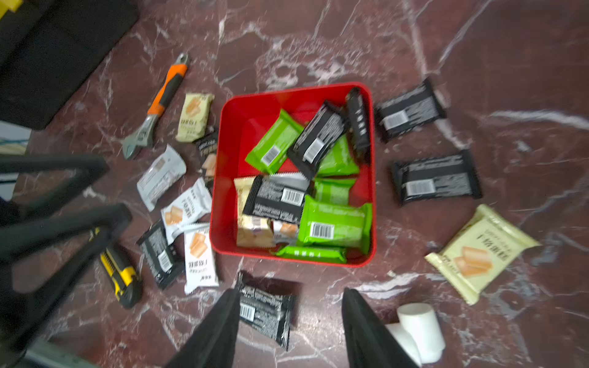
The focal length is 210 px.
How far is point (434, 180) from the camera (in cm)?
23.3
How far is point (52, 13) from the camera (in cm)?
35.0
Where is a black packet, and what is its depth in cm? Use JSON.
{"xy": [267, 309], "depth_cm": 24.9}
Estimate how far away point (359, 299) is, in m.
0.083
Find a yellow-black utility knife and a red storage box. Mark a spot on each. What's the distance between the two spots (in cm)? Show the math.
Yellow-black utility knife: pixel (120, 270), depth ≈ 32.0 cm
Red storage box: pixel (242, 120), depth ≈ 31.5 cm
Offset across the image ≈ 28.6 cm
Depth offset = 32.0 - 31.5 = 0.5 cm
Distance = sqrt(offset across the image^2 + depth offset^2) = sqrt(28.6^2 + 0.5^2) = 28.6 cm
